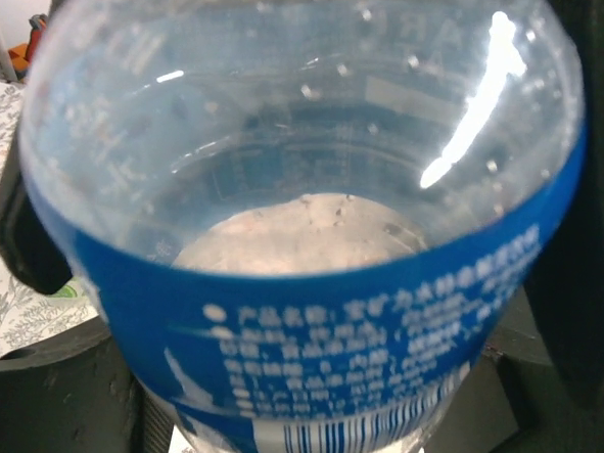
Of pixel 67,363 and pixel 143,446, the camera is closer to pixel 67,363.
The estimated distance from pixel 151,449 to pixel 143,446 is 0.7 cm.
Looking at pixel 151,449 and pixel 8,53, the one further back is pixel 8,53.
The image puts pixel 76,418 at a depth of 6.9 cm.
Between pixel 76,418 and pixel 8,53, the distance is 89.4 cm.
